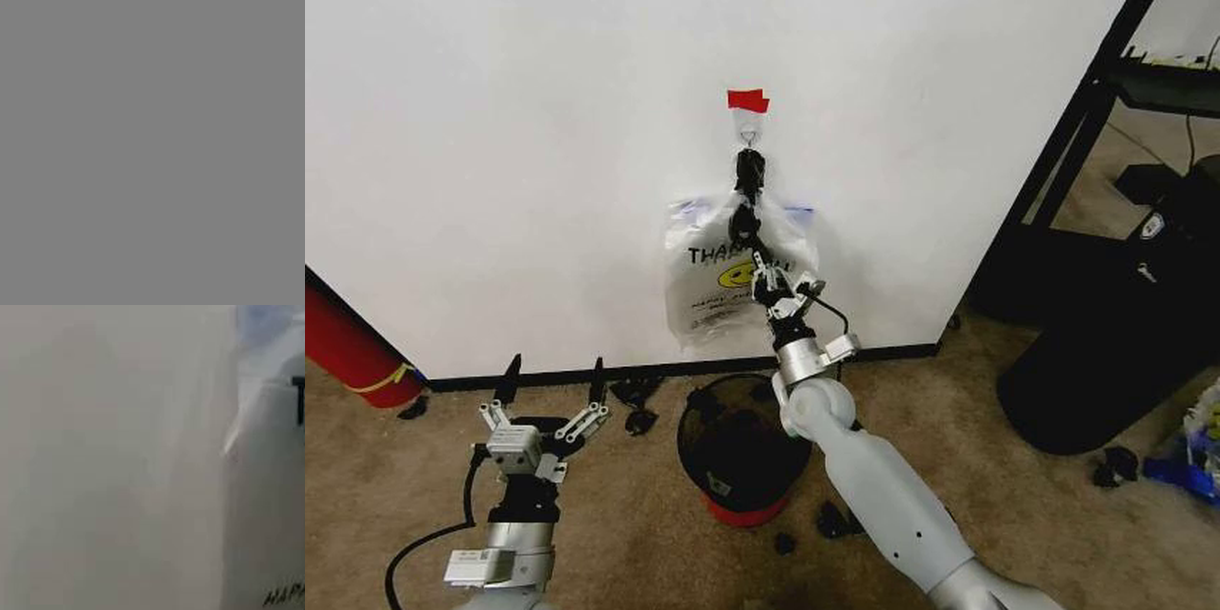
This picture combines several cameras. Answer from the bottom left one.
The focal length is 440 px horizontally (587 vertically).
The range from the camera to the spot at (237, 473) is 429 mm.
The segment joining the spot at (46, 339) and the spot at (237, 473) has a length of 199 mm.
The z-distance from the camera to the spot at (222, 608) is 471 mm.
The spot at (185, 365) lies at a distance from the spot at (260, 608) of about 187 mm.
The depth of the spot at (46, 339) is 393 mm.
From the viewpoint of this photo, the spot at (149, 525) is 445 mm away.
